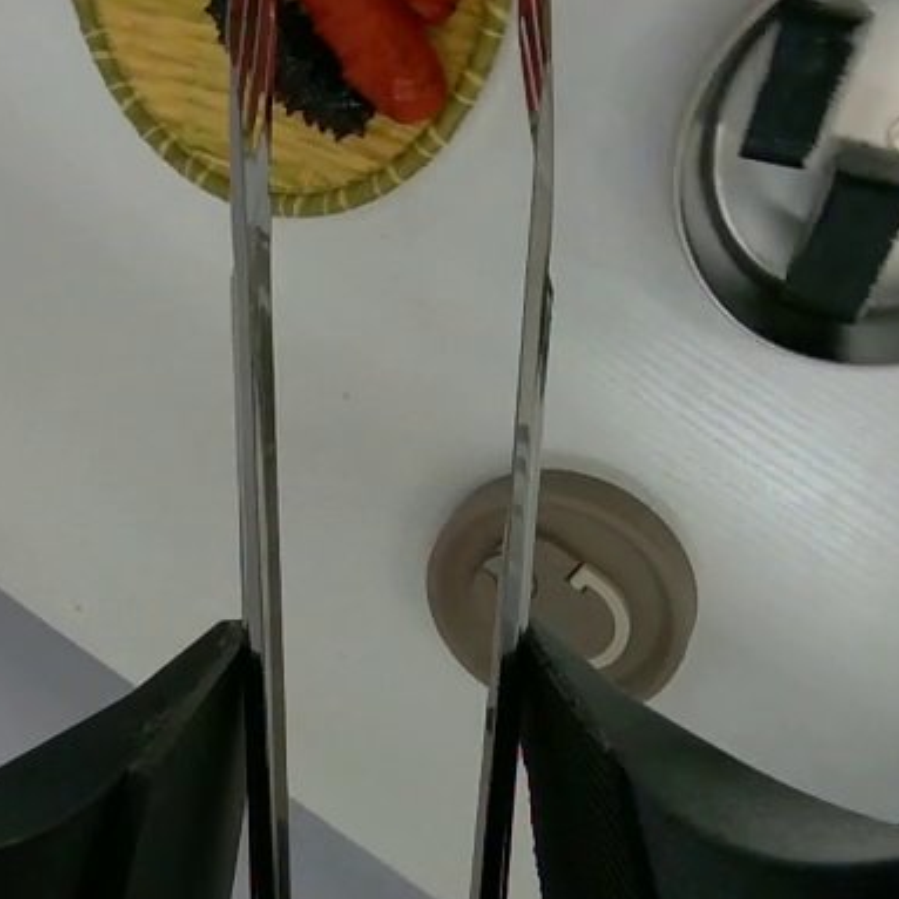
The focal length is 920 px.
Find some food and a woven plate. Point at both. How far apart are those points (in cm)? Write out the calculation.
Food: pixel (357, 12), depth ≈ 29.3 cm
Woven plate: pixel (144, 24), depth ≈ 35.1 cm
Difference in the image plane ≈ 8.8 cm
Depth difference = 35.1 - 29.3 = 5.8 cm
Straight-line distance = √(difference in the image plane² + depth difference²) = √(8.8² + 5.8²) = 10.5 cm
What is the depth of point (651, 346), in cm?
34.1
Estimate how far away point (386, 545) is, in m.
0.44
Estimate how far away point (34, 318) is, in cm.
46.8
